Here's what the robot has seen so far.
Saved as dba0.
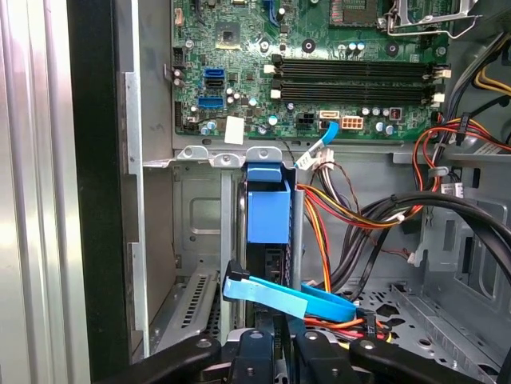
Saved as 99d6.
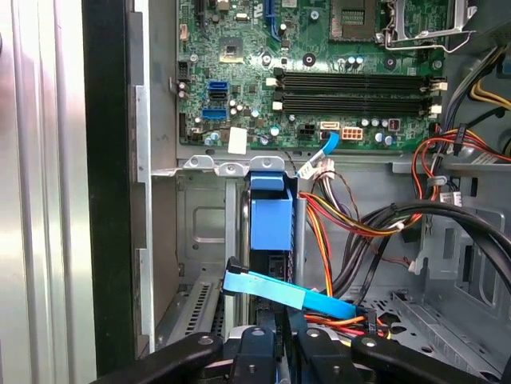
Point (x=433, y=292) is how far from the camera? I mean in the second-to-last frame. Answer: approximately 30.5 cm
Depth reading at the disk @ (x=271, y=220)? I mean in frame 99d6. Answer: approximately 16.7 cm
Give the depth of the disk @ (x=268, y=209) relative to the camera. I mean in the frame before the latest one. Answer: approximately 16.1 cm
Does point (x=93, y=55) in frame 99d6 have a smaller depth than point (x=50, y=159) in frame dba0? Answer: yes
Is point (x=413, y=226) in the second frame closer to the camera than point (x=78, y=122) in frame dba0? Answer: no
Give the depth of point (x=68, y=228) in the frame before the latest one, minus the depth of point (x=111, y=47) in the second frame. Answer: 18.8 cm
